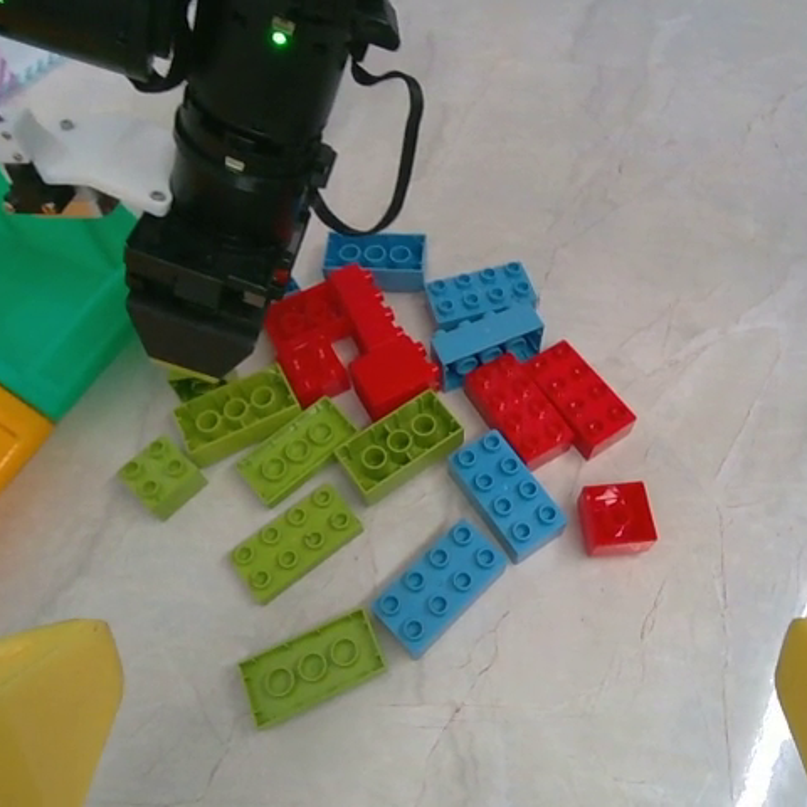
Edge to edge, how wide is the small red brick?
3.6 cm
